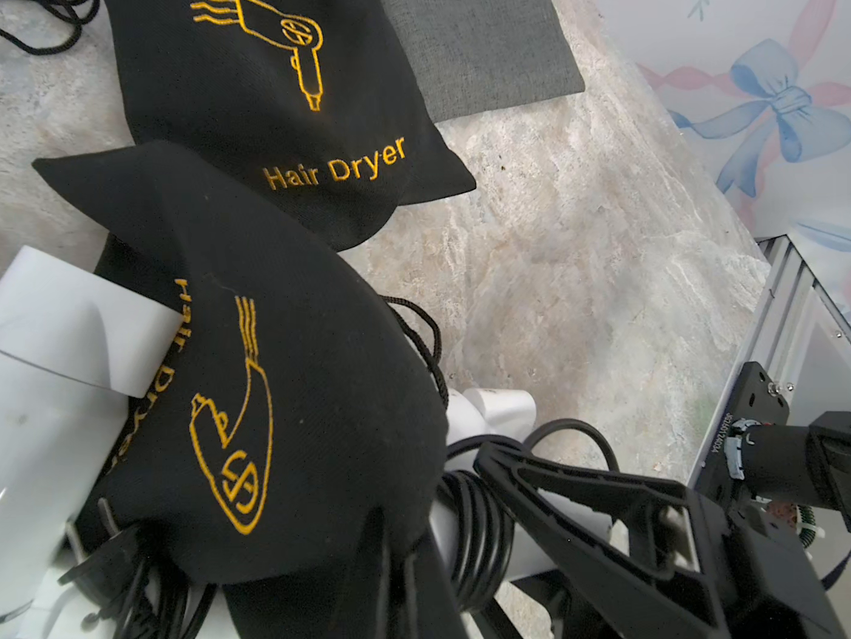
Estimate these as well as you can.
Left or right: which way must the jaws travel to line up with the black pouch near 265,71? Left
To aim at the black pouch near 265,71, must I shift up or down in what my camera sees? Up
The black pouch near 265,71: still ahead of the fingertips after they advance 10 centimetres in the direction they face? Yes
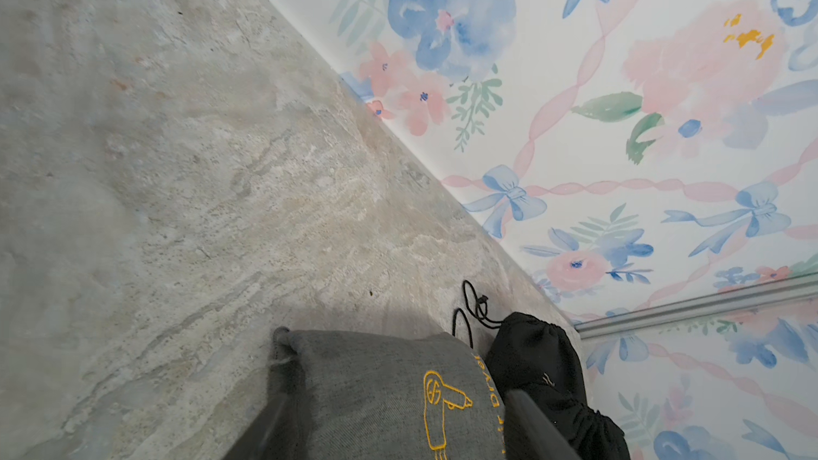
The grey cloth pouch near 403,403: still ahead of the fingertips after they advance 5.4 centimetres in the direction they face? Yes
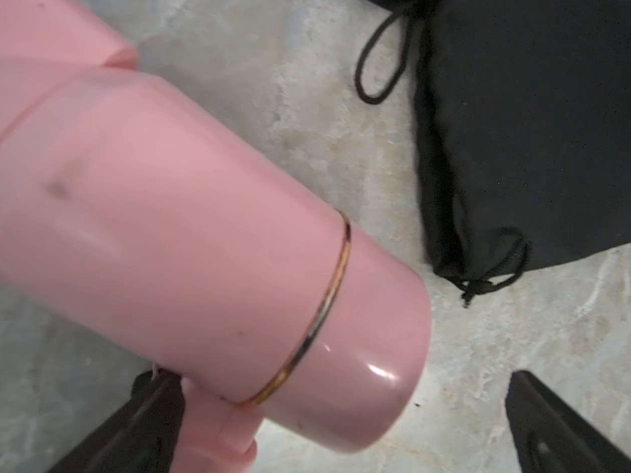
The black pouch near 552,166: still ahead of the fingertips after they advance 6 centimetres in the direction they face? Yes
